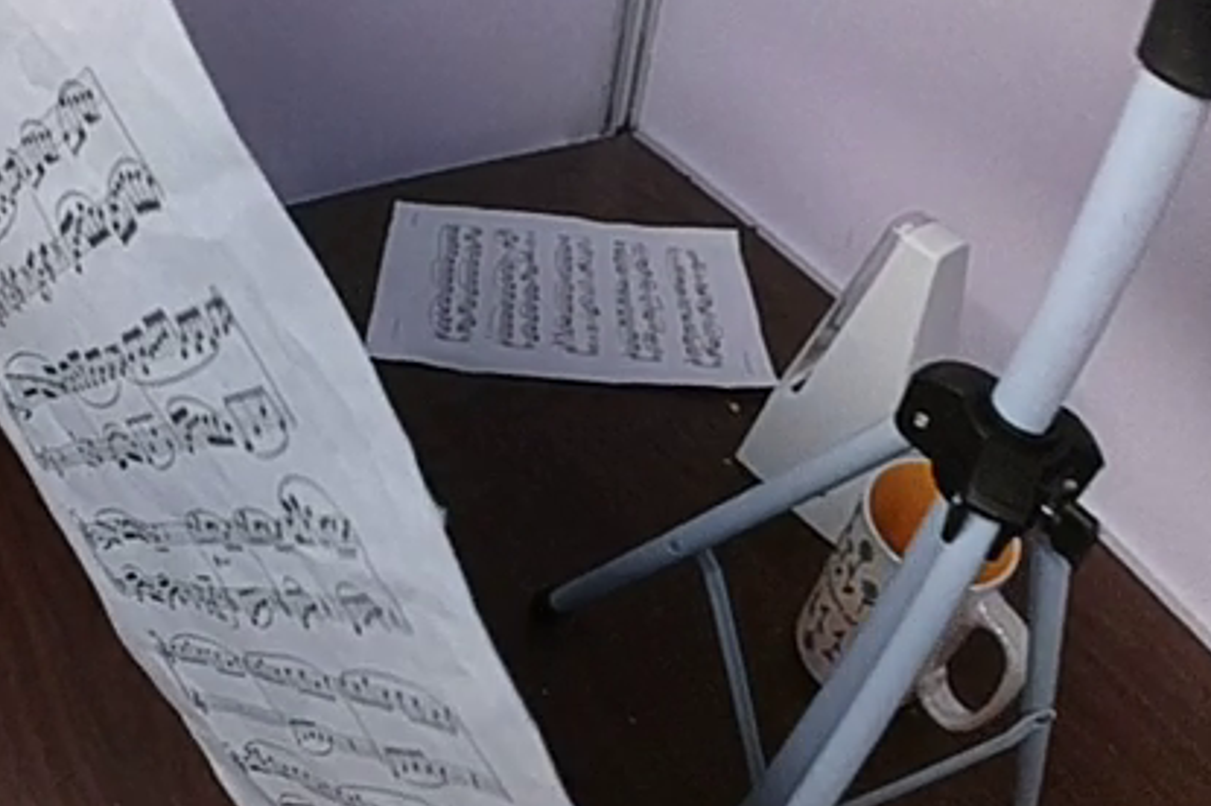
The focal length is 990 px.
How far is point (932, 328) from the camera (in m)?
0.518
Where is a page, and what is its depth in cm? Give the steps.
Pixel: (485, 293)
Edges: (381, 282), (754, 313)
Size in the image = √((754 - 381)² + (313 - 282)²) = 374 px
Actual size ≈ 29.2 cm
Depth = focal length · actual size / size in the image = 990 · 29.2 / 374 = 77.3 cm
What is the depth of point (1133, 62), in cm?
53.2
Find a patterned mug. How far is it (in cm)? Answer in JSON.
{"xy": [894, 506], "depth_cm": 48.9}
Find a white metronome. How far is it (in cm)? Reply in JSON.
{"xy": [888, 325], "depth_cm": 52.3}
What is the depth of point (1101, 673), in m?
0.538
